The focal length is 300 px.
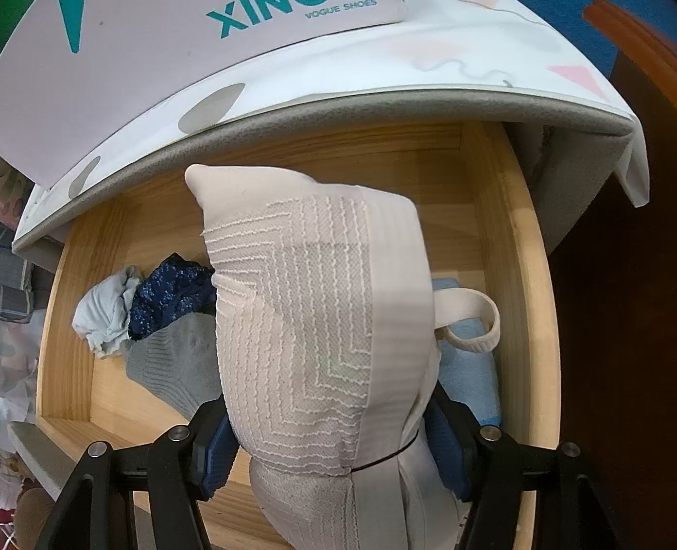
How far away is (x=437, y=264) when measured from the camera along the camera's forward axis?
19.3 cm

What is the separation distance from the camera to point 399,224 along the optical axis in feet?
0.239

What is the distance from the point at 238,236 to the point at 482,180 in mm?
159

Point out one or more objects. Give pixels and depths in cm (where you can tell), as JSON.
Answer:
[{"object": "rolled cream knitted garment", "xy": [315, 317], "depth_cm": 7.0}, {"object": "open wooden drawer", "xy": [519, 268], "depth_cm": 11.9}, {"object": "light blue cloth", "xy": [473, 375], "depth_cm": 12.4}, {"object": "shoe box", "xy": [164, 44]}]

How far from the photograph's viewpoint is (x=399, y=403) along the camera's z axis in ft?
0.237

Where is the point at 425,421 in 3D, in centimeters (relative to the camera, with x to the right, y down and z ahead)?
(3.0, 4.9, 9.0)

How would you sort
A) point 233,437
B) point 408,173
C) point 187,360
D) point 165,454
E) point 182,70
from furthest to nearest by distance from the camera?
point 408,173, point 187,360, point 182,70, point 233,437, point 165,454

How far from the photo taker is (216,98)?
0.308ft

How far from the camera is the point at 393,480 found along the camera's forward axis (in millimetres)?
70

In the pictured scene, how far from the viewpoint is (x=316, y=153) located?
0.820 ft

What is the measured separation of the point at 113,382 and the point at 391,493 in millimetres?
297

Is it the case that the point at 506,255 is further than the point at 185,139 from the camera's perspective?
Yes

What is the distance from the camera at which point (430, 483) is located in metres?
0.073

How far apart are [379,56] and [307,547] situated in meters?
0.167

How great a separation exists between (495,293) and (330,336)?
130mm

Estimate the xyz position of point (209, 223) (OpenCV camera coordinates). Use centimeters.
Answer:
(-3.8, -1.5, 8.1)

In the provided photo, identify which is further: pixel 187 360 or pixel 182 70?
pixel 187 360

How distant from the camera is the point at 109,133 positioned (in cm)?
12.9
